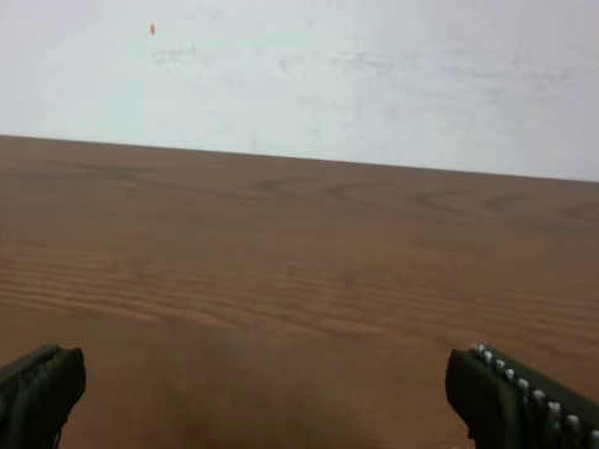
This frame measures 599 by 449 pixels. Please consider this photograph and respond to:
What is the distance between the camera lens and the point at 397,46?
53.8 centimetres

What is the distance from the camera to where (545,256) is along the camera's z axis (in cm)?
45.4

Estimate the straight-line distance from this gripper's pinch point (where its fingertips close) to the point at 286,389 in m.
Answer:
0.200

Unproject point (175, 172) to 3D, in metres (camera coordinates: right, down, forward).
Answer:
(-0.169, -0.070, 0.538)

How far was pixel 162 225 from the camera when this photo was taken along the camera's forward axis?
431 mm

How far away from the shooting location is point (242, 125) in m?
0.589

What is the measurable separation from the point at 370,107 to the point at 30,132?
1.680 feet

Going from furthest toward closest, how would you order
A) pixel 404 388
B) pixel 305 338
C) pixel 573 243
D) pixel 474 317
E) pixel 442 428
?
pixel 573 243, pixel 474 317, pixel 305 338, pixel 404 388, pixel 442 428

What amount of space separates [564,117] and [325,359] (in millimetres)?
514

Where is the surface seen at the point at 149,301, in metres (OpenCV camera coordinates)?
(-0.127, 0.065, 0.333)

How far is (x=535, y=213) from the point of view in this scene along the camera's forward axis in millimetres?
533

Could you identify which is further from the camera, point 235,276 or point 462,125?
point 462,125

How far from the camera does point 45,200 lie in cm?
44.9

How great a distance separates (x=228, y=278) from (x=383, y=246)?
171mm

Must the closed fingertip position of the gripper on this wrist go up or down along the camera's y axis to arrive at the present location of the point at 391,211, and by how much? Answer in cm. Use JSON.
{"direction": "up", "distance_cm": 5.0}

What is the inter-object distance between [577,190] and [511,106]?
159 millimetres

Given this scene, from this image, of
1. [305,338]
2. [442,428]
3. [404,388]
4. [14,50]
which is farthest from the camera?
[14,50]

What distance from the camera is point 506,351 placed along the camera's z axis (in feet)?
1.085

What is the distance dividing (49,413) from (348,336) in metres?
0.270

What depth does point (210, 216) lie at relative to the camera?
455mm

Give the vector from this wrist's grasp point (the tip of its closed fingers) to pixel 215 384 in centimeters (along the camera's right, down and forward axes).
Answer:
(-5.0, 7.6, 17.9)

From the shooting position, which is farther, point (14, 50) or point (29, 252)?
point (14, 50)

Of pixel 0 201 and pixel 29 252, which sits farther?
pixel 0 201

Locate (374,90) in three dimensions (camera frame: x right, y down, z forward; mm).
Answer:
(102, -184, 566)

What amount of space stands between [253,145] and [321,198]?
156mm

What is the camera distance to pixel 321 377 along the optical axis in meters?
0.289

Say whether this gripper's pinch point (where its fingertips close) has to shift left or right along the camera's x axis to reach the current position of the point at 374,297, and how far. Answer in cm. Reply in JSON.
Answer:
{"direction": "right", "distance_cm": 7.5}
